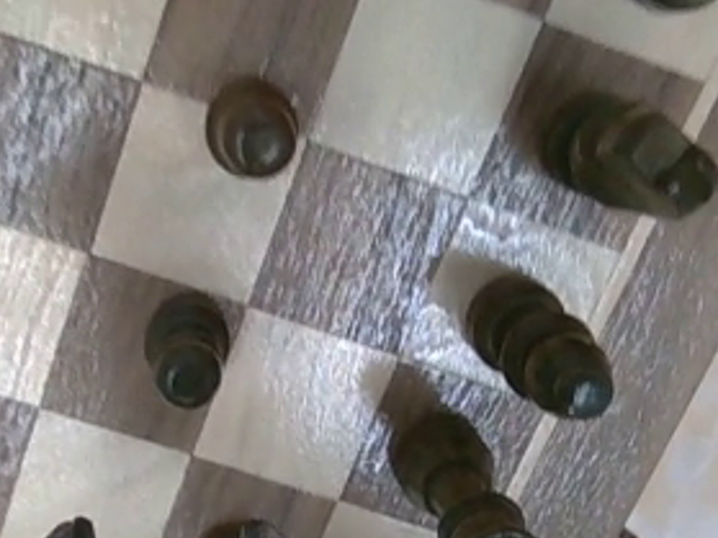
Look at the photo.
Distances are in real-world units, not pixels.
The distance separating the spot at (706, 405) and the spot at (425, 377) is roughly 72 millimeters.
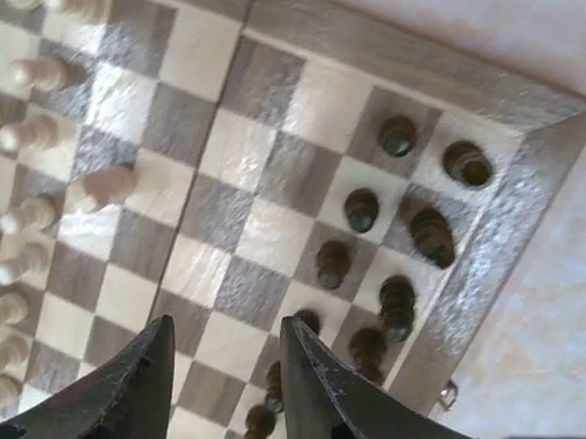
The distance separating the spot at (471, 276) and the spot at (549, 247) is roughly 45 millimeters.
